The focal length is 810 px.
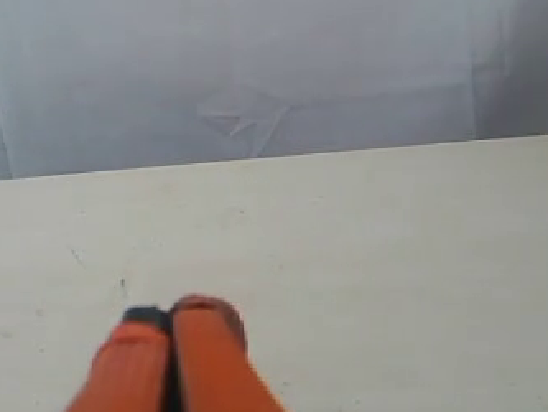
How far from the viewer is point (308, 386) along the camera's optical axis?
45.4cm

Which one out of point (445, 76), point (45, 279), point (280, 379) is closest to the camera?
point (280, 379)

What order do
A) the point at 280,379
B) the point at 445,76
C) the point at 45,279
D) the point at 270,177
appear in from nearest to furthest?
the point at 280,379 < the point at 45,279 < the point at 270,177 < the point at 445,76

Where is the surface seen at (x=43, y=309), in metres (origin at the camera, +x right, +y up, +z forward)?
(-0.150, -0.067, 0.521)

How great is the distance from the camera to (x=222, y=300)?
0.505m

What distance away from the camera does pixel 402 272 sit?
1.794 feet

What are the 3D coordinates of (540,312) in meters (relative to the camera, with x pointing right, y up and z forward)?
(0.154, -0.061, 0.507)

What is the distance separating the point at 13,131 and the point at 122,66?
5.29 inches

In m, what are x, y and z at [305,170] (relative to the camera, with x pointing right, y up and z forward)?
(0.026, 0.030, 0.682)

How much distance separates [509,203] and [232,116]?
297 mm

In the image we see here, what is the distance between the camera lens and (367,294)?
20.72 inches

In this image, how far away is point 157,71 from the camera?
0.777 meters

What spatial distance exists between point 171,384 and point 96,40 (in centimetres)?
69.6

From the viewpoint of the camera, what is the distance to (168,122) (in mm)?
809

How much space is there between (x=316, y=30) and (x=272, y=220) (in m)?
0.240

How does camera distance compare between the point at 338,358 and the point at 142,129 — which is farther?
the point at 142,129

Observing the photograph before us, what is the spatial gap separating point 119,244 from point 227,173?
0.132 m

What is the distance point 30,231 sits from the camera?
0.609 m

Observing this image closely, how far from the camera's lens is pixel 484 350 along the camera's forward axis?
47.8 cm

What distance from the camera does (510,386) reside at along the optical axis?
0.453 metres

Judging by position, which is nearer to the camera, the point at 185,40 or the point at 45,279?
the point at 45,279
